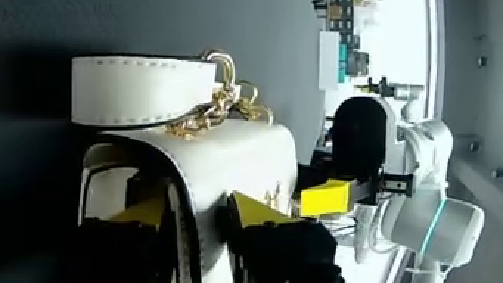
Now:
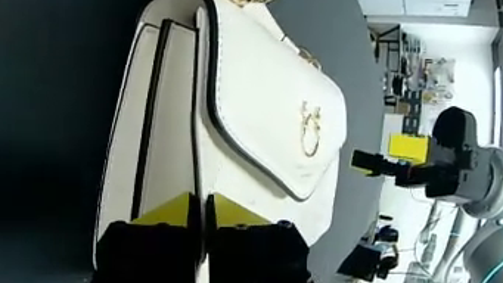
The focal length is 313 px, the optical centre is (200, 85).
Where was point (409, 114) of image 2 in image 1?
[341, 16]
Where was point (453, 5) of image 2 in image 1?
out of view
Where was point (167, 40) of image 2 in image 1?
hidden
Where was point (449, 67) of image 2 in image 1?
out of view
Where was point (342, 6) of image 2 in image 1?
out of view
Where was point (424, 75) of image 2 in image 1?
out of view
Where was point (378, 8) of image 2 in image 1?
out of view
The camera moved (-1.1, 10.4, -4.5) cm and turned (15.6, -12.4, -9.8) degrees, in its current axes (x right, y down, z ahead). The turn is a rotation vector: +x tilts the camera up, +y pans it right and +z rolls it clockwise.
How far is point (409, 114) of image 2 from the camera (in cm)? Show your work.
Same point in image 1: (341, 16)
Lens distortion: too large to triangulate
Depth ≈ 451.9 cm
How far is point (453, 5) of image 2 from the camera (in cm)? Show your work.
Same point in image 1: out of view, so can't triangulate
Depth ≈ 338.1 cm
